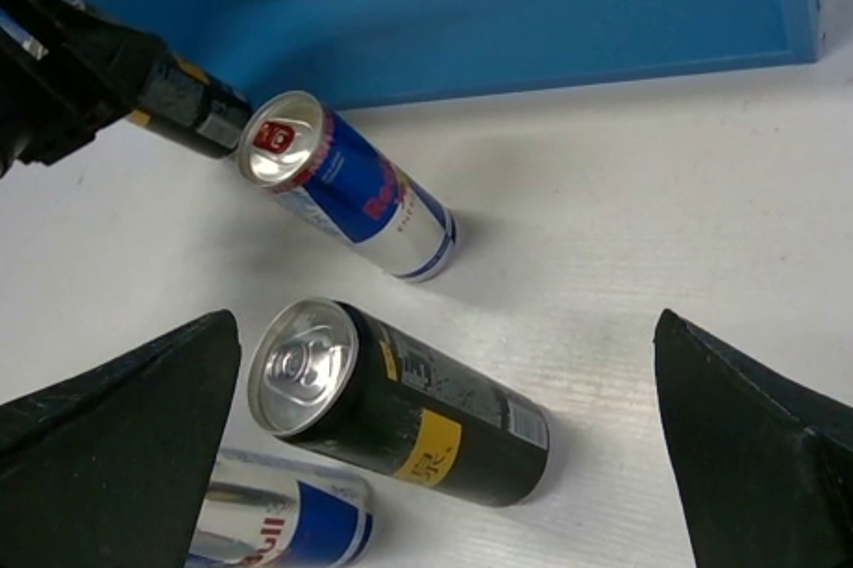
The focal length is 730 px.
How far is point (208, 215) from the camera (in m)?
0.556
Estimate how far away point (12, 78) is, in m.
0.375
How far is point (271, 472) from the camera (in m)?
0.334
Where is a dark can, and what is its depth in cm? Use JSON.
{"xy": [348, 389], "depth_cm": 24.3}
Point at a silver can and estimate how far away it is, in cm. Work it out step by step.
Pixel: (298, 152)
Opposite edges: (321, 228), (377, 152)
Size in pixels = sqrt((377 - 321)**2 + (228 - 152)**2) = 94 px
Real size ~ 4.7 cm
Distance from the camera = focal length * real size / size in pixels = 730 * 4.7 / 94 = 36.5 cm
